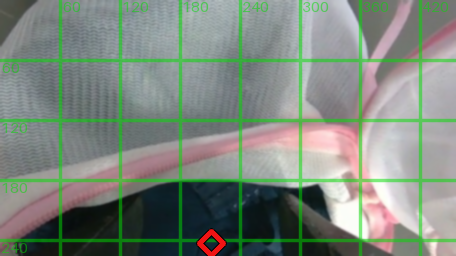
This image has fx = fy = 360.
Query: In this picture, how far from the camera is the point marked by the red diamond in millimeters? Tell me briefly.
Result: About 151 mm from the camera.
